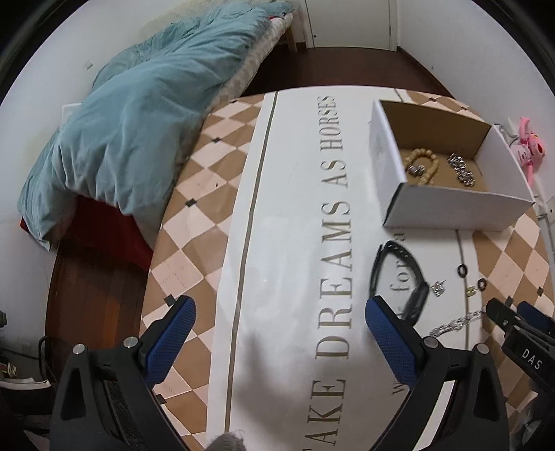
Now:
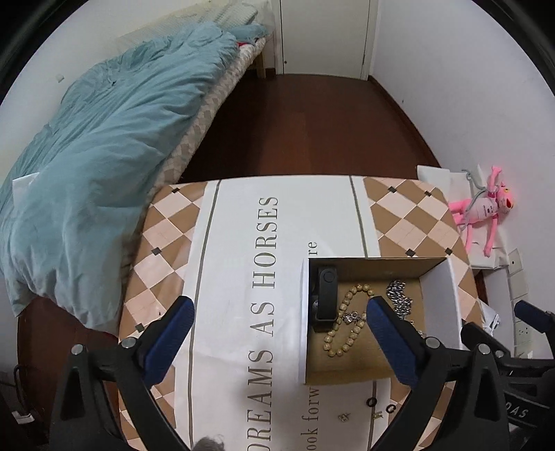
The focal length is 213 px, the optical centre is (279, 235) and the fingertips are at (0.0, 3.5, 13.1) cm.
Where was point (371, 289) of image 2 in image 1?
[433, 154]
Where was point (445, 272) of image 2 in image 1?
[497, 141]
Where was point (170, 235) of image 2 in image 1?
[231, 127]
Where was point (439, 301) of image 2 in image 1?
[499, 167]
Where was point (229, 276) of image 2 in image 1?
[296, 144]
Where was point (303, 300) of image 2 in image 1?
[383, 127]
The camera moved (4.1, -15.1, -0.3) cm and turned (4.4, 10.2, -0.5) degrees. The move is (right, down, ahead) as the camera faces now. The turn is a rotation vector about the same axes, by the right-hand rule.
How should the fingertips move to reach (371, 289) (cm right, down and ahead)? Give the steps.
Same point in image 1: (433, 154)
Lens distortion: too large to triangulate
Estimated depth ≈ 24.4 cm
Right of the camera ≈ 11.6 cm
Down from the camera ≈ 6.8 cm
Offset = (right, down, depth) - fingertips = (11.6, 6.8, 24.4) - (0.0, 3.5, 13.1) = (11.6, 3.3, 11.3) cm
Between the fingers? no
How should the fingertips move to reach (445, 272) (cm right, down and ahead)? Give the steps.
Same point in image 1: (497, 141)
Lens distortion: too large to triangulate
Estimated depth ≈ 19.3 cm
Right of the camera ≈ 19.6 cm
Down from the camera ≈ 4.3 cm
Offset = (right, down, depth) - fingertips = (19.6, 4.3, 19.3) - (0.0, 3.5, 13.1) = (19.6, 0.8, 6.2) cm
Between the fingers? no
